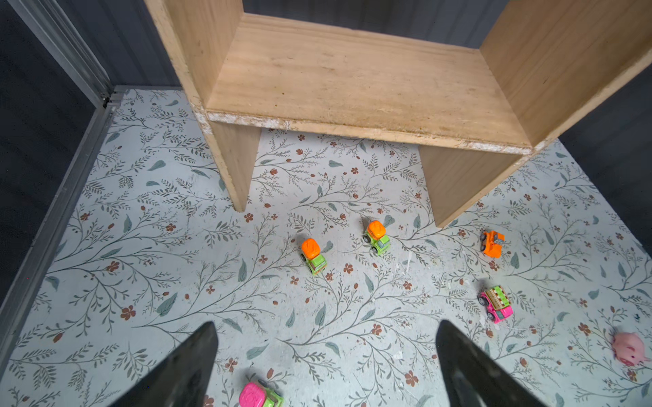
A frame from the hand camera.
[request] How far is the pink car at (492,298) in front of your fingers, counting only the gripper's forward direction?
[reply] 203 millimeters
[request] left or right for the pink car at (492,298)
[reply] right
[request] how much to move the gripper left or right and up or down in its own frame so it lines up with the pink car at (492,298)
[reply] 274 millimeters right, then 209 millimeters down
